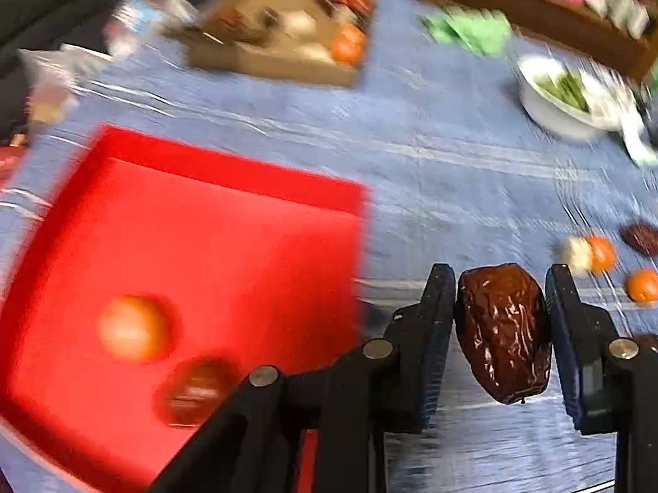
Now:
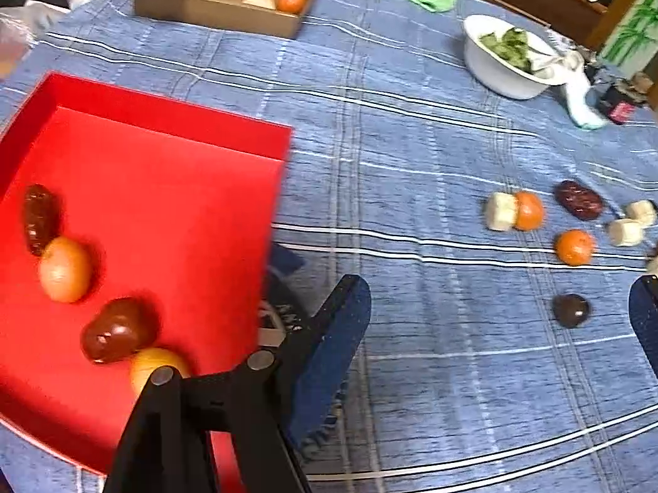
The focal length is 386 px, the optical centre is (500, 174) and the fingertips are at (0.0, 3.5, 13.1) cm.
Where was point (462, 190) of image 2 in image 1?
[537, 239]
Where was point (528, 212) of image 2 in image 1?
[602, 256]
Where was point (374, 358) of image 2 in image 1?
[467, 407]
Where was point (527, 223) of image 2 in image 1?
[601, 267]
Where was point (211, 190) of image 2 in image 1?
[288, 247]
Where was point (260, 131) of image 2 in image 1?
[333, 187]
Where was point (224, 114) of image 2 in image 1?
[295, 170]
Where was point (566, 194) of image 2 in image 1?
[633, 234]
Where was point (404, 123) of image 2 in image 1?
[472, 172]
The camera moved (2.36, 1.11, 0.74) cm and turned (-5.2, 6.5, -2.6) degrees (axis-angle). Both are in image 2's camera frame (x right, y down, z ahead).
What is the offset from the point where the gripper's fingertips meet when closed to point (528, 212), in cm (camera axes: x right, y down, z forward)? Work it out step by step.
Match in image 1: (602, 256)
Lens distortion: too large to triangulate
Depth ≈ 31.6 cm
Right of the camera = (x - centre x) * depth / focal length = (528 - 500) * 31.6 / 386 = 2.3 cm
Down from the camera = (y - centre y) * depth / focal length = (212 - 174) * 31.6 / 386 = 3.1 cm
From the fingertips = (right, down, depth) - fingertips = (2.3, 3.1, 31.6) - (0.0, 3.5, 13.1) = (2.3, -0.4, 18.5) cm
Between the fingers? no
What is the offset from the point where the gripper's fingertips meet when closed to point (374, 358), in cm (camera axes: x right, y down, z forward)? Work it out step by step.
Match in image 1: (467, 407)
Lens distortion: too large to triangulate
Depth ≈ 19.5 cm
Right of the camera ≈ -7.3 cm
Down from the camera ≈ 10.6 cm
From the fingertips = (right, down, depth) - fingertips = (-7.3, 10.6, 19.5) - (0.0, 3.5, 13.1) = (-7.3, 7.1, 6.4) cm
Between the fingers? no
